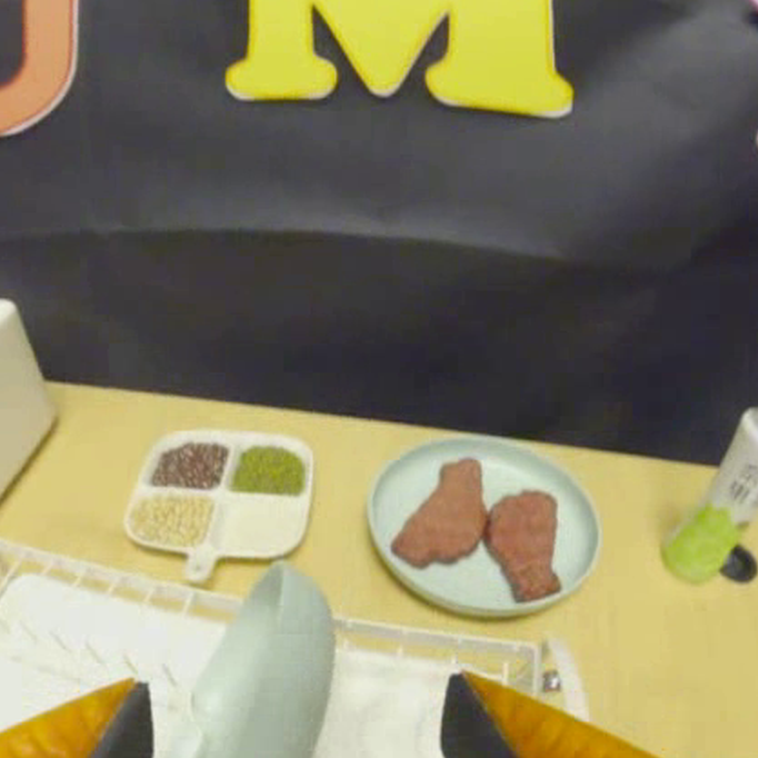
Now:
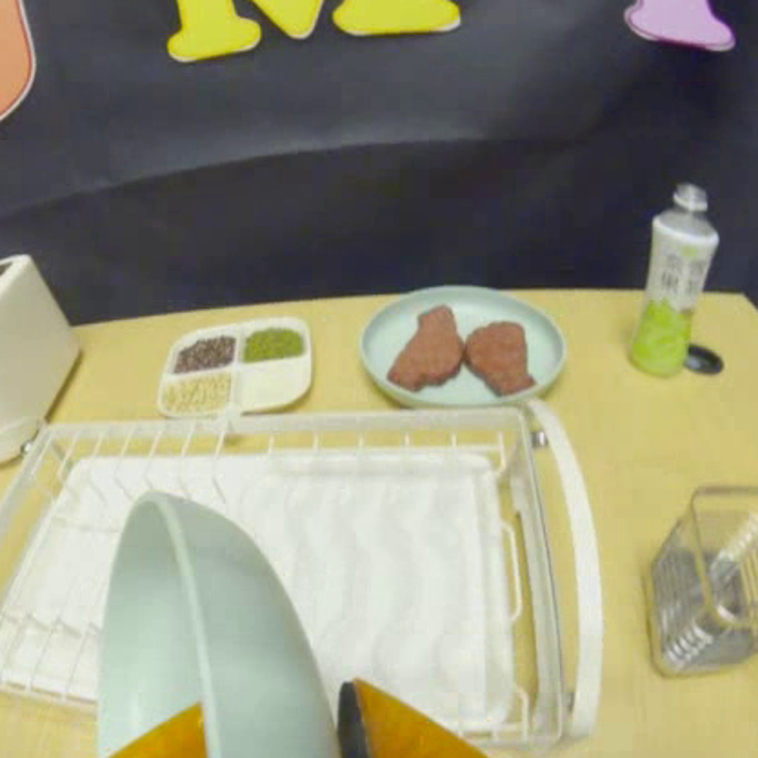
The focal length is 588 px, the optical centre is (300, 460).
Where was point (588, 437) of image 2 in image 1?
[595, 652]
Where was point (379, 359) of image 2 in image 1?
[387, 518]
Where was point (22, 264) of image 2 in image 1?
[4, 312]
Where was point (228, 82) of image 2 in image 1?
[285, 133]
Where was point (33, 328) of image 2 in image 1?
[0, 395]
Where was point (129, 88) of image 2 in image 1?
[173, 118]
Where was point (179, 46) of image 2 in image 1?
[239, 79]
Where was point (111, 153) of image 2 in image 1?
[137, 195]
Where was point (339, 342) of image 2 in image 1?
[345, 484]
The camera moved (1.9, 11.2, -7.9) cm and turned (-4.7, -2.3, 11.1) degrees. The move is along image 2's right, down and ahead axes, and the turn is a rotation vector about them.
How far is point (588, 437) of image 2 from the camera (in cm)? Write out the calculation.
Match in image 1: (595, 652)
Lens distortion: too large to triangulate
Depth by eye ≈ 46.6 cm
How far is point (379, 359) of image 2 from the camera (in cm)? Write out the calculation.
Match in image 1: (387, 518)
Lens distortion: too large to triangulate
Depth by eye ≈ 58.9 cm
